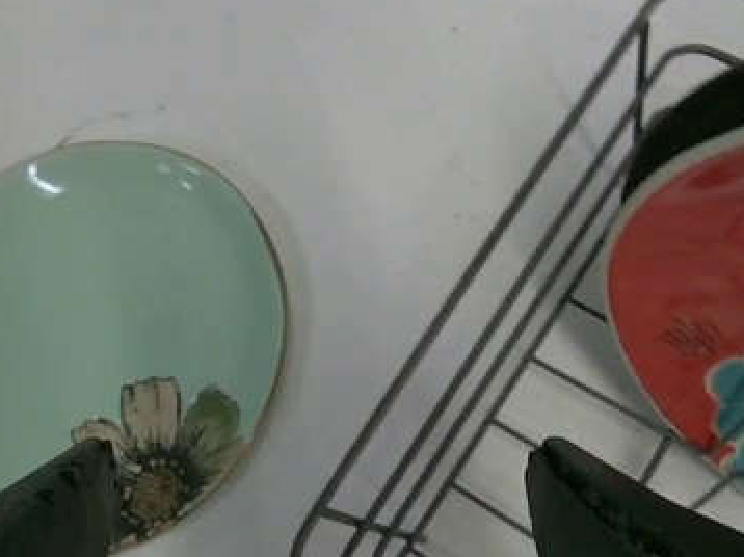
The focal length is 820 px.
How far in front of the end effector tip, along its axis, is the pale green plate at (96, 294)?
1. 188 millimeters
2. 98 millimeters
1

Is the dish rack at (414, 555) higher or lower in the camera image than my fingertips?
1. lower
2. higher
1

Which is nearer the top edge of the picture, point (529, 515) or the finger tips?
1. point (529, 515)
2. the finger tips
2

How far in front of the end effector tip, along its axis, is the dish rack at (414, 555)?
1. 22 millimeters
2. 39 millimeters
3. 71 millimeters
3

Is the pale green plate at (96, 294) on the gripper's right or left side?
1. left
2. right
1

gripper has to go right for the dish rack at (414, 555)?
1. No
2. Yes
2

